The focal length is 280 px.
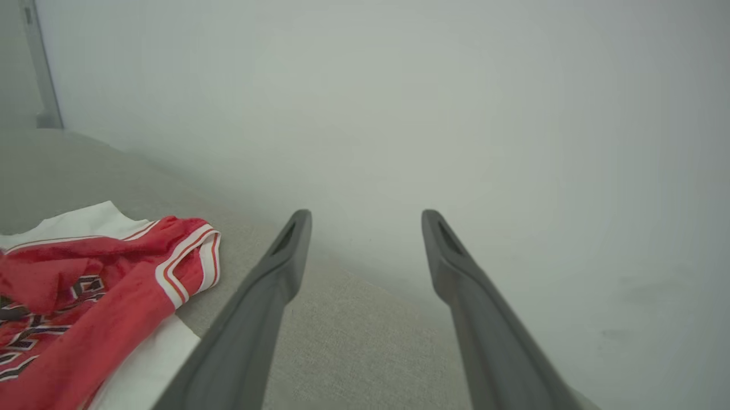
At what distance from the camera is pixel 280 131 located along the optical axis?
518mm

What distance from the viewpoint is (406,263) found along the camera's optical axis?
52.9 centimetres

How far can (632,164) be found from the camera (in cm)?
35.0

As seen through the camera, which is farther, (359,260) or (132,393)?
(359,260)

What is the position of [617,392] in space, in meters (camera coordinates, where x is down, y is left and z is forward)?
(0.348, -0.461, 0.474)

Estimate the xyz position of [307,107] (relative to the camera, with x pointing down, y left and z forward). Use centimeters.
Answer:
(-16.3, 9.7, 48.2)

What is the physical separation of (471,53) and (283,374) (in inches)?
17.26

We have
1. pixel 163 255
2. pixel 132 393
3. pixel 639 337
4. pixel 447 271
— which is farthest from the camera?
pixel 639 337

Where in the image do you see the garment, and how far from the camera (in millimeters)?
(86,296), 255 millimeters

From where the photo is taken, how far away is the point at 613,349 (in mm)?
447

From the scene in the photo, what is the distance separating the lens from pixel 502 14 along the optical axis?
0.341 meters

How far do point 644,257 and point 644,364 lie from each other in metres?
0.213

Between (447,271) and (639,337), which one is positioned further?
(639,337)

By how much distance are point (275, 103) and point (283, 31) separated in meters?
0.117

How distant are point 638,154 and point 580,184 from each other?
0.073 m

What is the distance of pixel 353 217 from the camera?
53.4cm

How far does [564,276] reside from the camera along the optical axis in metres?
0.435

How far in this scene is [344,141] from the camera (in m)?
0.480
